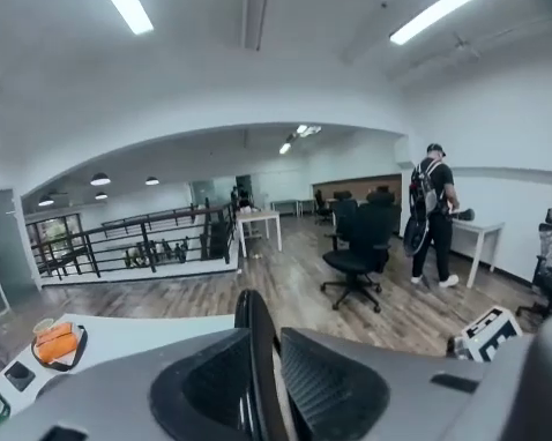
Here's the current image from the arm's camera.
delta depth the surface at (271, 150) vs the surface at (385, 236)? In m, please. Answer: 3.71 metres
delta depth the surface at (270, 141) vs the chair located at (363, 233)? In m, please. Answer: 3.38 metres
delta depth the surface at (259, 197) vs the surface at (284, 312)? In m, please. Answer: 3.97 metres
